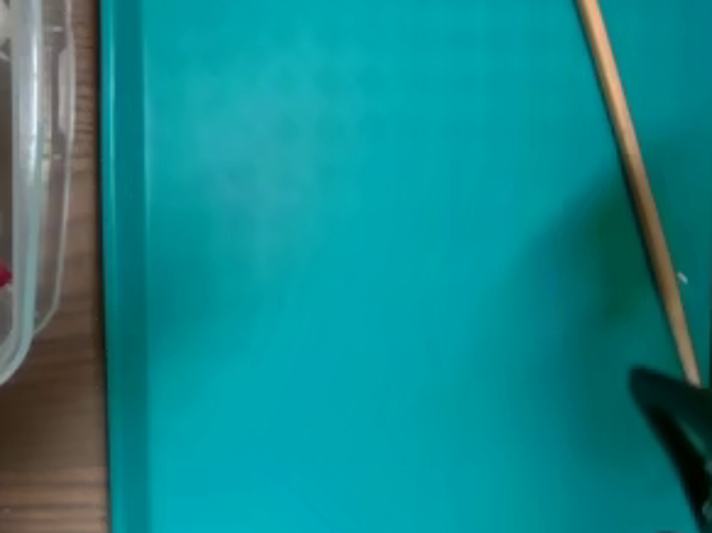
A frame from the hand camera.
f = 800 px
- If I'm looking through this camera, how far away is the spot at (431, 223)? In cm, please.
- 33.9 cm
- Need depth of the spot at (25, 191) from the camera. In cm, please.
- 19.2 cm
- please estimate depth for the spot at (434, 433)
In cm, please.
- 35.1 cm
- In this photo, does the spot at (89, 416) lie less than 20 cm from the point the shot was taken from?
- No
- What depth does the camera see the spot at (527, 174) at? In cm, please.
- 34.9 cm
- the depth at the spot at (644, 191)? In cm, please.
- 36.2 cm
- depth from camera for the spot at (400, 353)
In cm, please.
- 34.1 cm
- Give me the direct distance from the spot at (431, 223) to the spot at (434, 433). In cm, please.
- 9.1 cm
